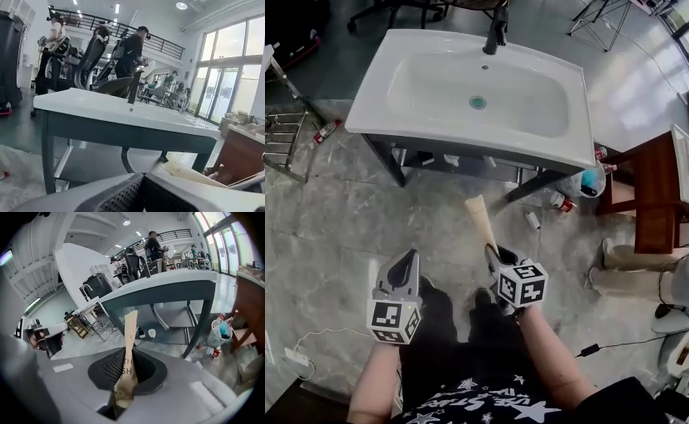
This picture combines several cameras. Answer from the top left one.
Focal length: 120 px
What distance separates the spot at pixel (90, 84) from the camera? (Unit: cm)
139.0 centimeters
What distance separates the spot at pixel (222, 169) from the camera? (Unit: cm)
94.3 centimeters
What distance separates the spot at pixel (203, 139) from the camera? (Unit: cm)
45.2 centimeters
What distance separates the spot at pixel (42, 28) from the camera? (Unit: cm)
292.3 centimeters
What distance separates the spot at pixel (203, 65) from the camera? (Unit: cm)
519.5 centimeters
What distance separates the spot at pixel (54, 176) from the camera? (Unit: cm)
42.7 centimeters
